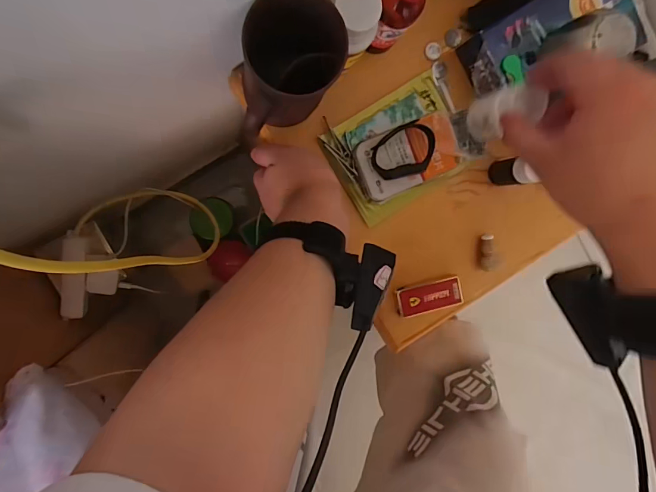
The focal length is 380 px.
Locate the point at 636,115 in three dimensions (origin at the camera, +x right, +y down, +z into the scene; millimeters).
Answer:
(167, -72, 229)

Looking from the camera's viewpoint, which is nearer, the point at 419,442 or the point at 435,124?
the point at 435,124

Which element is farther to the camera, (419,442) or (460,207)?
(419,442)

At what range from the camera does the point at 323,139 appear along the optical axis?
409mm

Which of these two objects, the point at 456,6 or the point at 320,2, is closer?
the point at 320,2

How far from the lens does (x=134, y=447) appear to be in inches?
6.54

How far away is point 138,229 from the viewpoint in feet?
2.40

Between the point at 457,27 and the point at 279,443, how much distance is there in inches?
17.69

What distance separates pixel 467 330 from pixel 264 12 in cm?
57.8

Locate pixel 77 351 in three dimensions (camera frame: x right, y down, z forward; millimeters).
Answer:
(-349, 147, 492)

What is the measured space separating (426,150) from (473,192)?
3.32 inches

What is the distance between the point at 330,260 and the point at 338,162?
14.2 centimetres

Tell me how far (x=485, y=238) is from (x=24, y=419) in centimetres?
54.1

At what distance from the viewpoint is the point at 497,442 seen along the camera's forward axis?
0.51 meters

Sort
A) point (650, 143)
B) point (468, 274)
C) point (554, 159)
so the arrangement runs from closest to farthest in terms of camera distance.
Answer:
1. point (650, 143)
2. point (554, 159)
3. point (468, 274)

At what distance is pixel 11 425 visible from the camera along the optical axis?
13.87 inches

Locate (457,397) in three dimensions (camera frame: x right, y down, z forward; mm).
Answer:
(187, 222, 580)

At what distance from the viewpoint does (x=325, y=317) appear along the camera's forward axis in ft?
0.94

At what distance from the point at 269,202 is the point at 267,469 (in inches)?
10.43

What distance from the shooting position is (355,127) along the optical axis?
16.42 inches

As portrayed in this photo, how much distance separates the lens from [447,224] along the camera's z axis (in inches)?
17.71

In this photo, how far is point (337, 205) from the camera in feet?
1.22

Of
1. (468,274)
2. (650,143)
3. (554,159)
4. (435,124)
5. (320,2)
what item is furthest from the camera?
(468,274)
